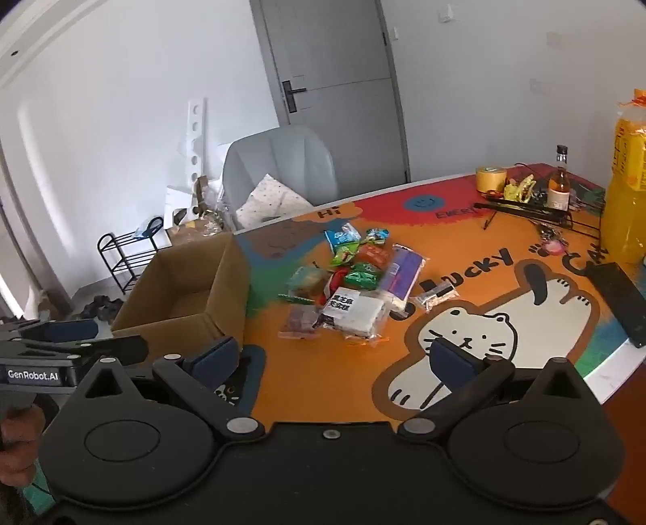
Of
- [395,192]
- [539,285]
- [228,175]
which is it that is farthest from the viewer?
[228,175]

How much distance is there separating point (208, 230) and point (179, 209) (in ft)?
0.886

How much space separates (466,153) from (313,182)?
2.563 feet

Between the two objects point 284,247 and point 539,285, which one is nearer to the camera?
point 539,285

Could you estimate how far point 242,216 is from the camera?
3.796 ft

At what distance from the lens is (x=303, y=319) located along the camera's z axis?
1.240 ft

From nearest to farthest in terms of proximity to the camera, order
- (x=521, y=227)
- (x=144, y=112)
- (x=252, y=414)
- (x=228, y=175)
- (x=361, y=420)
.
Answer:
(x=361, y=420) < (x=252, y=414) < (x=521, y=227) < (x=228, y=175) < (x=144, y=112)

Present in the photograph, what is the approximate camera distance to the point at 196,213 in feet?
6.302

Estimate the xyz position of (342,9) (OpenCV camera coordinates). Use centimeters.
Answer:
(7.6, -174.8, 148.3)

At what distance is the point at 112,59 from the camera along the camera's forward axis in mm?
1312

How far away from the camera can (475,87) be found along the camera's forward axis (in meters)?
1.033

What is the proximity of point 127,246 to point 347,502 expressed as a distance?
8.671 ft

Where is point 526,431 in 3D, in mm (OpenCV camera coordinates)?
(39, 33, 45)

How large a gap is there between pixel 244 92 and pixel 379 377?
199.4 cm

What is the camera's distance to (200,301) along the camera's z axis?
0.481 metres

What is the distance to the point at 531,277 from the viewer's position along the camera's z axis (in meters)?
0.376

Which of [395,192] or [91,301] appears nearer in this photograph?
[395,192]

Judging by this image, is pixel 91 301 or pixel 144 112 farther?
pixel 91 301

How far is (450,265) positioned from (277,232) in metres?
0.385

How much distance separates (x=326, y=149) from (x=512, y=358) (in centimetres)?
106.5

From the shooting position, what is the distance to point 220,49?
1506mm

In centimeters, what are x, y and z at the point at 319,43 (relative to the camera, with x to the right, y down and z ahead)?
(-8.4, -149.0, 160.5)

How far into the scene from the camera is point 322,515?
0.109 feet
